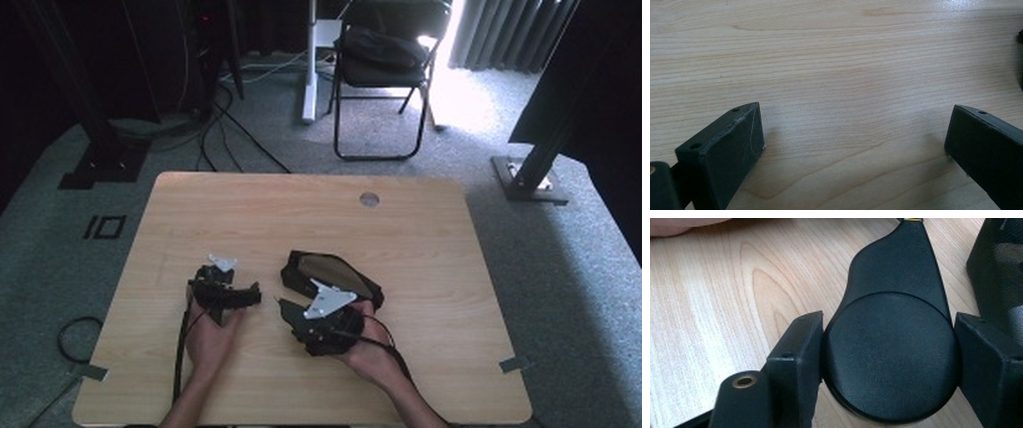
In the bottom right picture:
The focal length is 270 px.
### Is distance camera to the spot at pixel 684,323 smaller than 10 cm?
no

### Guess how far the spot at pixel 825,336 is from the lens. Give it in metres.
0.096

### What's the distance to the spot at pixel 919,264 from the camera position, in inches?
4.3

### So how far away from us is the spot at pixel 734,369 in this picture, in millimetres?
162

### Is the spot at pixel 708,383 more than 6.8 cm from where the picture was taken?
yes

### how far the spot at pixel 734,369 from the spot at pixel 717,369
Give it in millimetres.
10

